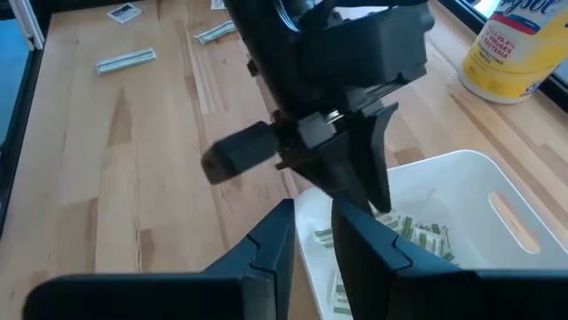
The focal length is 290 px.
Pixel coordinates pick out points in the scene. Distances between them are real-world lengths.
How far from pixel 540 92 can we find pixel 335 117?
42.7 cm

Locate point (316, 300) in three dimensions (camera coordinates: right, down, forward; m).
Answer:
(0.024, 0.124, 0.251)

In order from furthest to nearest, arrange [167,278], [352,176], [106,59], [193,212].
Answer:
1. [106,59]
2. [193,212]
3. [352,176]
4. [167,278]

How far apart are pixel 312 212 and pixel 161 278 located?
9.99 inches

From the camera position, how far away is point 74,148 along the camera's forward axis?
363 millimetres

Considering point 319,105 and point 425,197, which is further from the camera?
point 425,197

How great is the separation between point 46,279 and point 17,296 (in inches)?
0.92

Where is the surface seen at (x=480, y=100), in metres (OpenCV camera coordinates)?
(0.283, -0.088, 0.419)

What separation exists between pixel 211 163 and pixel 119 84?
372 mm

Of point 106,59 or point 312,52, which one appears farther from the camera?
point 106,59

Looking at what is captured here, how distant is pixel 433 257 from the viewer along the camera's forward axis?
0.209 ft

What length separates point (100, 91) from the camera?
421 mm

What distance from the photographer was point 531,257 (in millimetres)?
240

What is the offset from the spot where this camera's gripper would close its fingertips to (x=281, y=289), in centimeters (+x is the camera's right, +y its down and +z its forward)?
(-1.2, 1.2, -4.2)

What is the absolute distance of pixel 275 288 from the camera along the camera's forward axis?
5.7 centimetres

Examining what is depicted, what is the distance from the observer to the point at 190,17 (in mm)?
531

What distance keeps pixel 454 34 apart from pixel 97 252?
2.064 ft

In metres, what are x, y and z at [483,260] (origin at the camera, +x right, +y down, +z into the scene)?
(0.194, 0.101, 0.283)

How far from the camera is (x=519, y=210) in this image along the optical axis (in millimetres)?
244

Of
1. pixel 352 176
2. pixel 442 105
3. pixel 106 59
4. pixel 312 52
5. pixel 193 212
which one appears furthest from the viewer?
pixel 106 59

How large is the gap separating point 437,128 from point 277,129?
293 millimetres

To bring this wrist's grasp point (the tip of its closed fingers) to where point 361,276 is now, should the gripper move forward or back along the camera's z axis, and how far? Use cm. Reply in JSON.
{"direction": "back", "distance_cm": 3.4}

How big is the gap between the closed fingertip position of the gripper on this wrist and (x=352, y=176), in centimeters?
9.3

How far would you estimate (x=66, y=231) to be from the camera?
0.303 metres

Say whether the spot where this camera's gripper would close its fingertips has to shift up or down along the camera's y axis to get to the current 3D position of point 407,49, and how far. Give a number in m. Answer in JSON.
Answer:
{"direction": "up", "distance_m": 0.075}

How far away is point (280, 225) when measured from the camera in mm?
80
